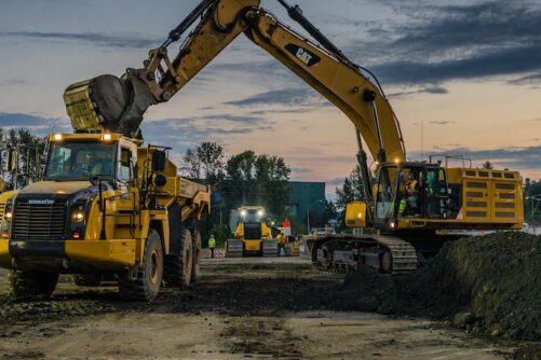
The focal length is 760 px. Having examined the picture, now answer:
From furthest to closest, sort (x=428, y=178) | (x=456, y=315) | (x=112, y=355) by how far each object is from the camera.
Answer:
(x=428, y=178)
(x=456, y=315)
(x=112, y=355)

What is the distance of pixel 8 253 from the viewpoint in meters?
14.6

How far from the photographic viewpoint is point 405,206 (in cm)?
2109

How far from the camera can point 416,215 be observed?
21.0 m

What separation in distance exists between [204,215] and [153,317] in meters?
8.94

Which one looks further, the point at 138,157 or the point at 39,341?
the point at 138,157

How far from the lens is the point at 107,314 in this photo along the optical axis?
14.3 m

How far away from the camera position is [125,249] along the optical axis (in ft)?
48.9

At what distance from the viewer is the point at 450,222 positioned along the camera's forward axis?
822 inches

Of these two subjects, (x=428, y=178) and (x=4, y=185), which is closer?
(x=4, y=185)

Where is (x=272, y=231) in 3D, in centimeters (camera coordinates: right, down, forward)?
(15, 317, 4715)

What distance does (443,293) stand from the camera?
52.8 ft

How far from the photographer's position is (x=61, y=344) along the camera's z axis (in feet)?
36.0

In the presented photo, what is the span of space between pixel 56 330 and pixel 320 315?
5.02 meters

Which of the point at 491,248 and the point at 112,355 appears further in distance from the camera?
the point at 491,248

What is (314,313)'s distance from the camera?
49.7 feet

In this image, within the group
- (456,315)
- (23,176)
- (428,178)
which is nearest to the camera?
(456,315)

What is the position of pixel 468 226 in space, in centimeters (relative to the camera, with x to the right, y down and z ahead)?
(559, 133, 2120)

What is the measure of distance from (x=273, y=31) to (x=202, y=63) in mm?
2246

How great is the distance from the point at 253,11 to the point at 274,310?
348 inches

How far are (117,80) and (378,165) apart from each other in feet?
26.1

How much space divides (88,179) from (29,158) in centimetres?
165

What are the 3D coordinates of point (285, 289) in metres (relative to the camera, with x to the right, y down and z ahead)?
(0.40, 2.84, 19.76)
